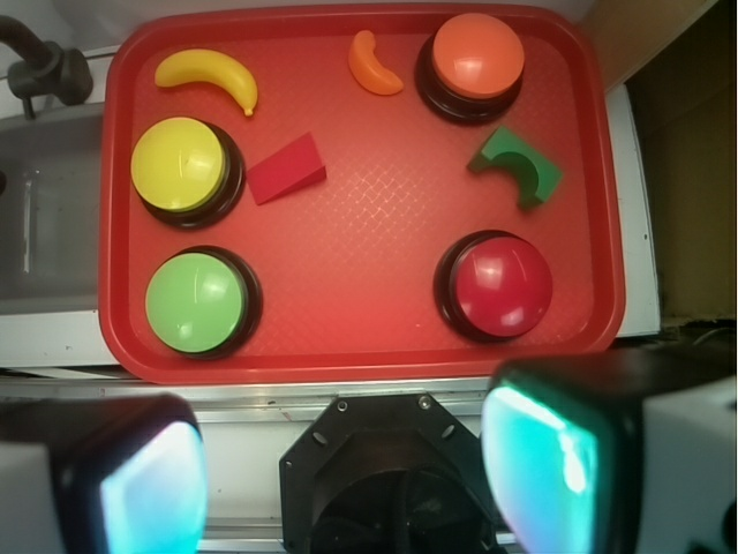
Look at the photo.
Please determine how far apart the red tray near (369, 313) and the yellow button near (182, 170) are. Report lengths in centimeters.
about 17.6 cm
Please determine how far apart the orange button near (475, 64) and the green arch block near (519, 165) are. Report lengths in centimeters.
about 8.5 cm
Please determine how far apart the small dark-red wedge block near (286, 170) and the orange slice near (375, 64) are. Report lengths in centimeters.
about 11.5 cm
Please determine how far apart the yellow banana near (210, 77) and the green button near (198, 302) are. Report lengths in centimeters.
about 18.4 cm
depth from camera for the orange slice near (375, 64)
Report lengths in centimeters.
about 30.5 cm
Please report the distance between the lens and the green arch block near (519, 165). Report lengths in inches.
about 11.7 in
